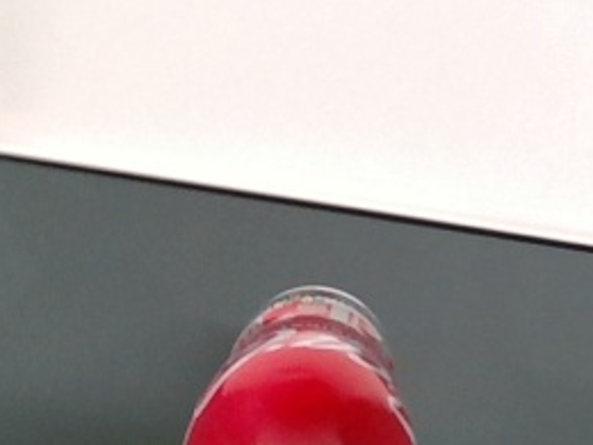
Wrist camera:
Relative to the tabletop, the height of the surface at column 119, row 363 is 0.0 cm.
